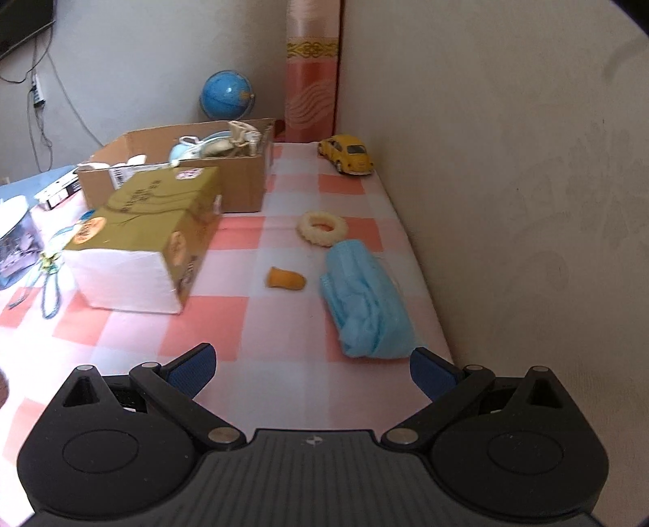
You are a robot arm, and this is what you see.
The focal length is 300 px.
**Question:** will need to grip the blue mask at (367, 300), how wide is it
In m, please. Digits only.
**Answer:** 0.046

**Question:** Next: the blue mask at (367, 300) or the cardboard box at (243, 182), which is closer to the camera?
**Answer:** blue mask

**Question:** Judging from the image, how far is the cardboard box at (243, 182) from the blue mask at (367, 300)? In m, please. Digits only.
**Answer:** 0.178

